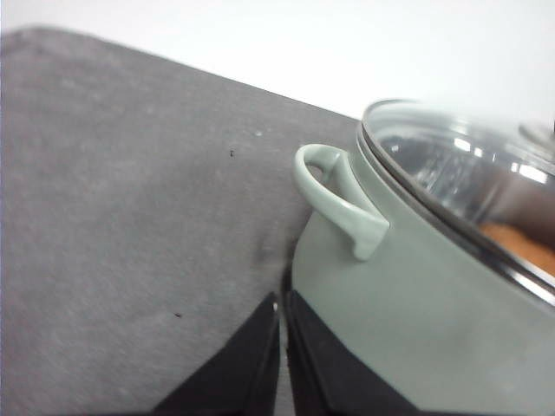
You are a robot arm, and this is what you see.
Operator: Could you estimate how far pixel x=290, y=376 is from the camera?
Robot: Depth: 110 mm.
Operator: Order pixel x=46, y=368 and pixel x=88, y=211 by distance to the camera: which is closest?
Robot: Pixel x=46, y=368, by the look of it.
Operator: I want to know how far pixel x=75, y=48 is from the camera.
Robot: The camera is 597 mm from pixel x=75, y=48.
